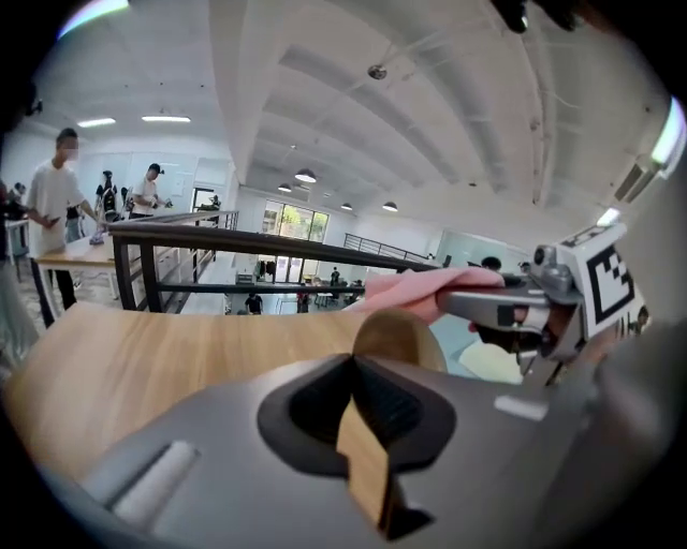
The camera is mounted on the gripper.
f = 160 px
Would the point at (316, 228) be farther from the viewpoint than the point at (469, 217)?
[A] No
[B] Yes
B
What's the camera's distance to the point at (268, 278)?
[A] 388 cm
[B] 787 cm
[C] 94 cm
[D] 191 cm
B
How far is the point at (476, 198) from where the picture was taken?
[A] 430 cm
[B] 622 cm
A
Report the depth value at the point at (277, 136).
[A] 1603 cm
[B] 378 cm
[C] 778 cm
B
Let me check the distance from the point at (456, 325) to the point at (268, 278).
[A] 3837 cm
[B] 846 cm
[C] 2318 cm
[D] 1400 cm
B
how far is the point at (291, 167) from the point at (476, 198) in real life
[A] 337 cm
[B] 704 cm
B
